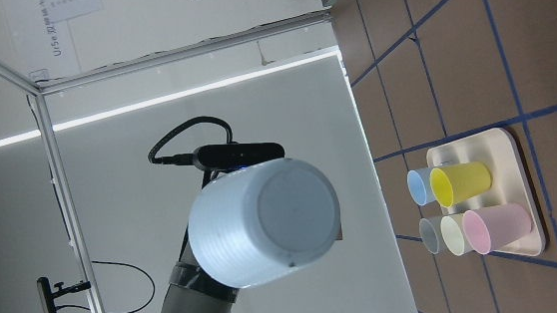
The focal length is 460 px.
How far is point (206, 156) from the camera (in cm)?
49.0
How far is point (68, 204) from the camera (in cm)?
131.9
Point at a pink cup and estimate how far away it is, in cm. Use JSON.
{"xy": [491, 227], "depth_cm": 74.1}
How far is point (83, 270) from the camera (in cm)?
132.9
